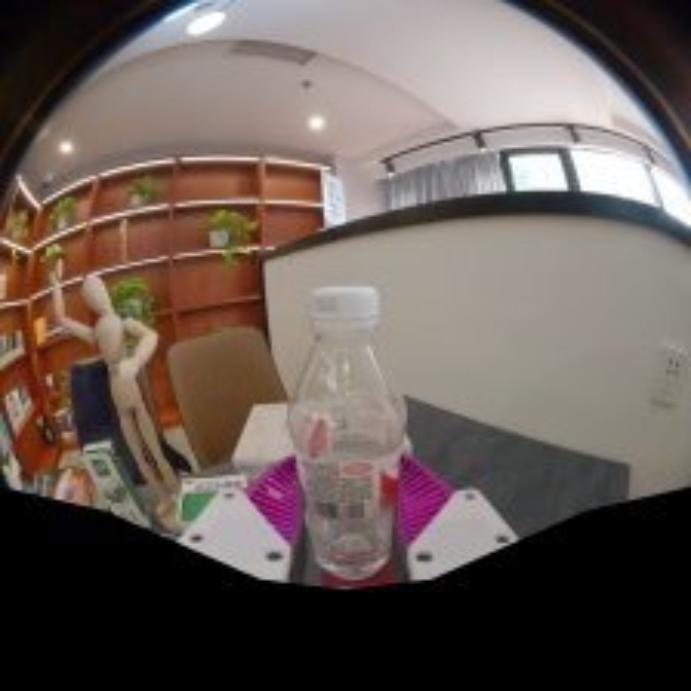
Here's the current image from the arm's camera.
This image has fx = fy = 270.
Q: how far is it the spot at pixel (387, 217) to the spot at pixel (208, 282)
Report lengths in centimetres. Just the number.
A: 193
Q: checking depth order, the spot at pixel (158, 266) or the spot at pixel (482, 334) nearer the camera?
A: spot at pixel (482, 334)
Q: Along the viewing direction, how far away is the spot at pixel (387, 217) in centimetres? Just the number.
A: 55
Q: Is the spot at pixel (519, 485) nearer the camera than the spot at pixel (208, 282) is? True or false?
A: true
Q: please estimate depth for the spot at pixel (189, 328)
Report lengths in centimetres. Just the number.
A: 196
Q: Less than 100 cm between the lens and the spot at pixel (192, 242)? True or false?
A: false
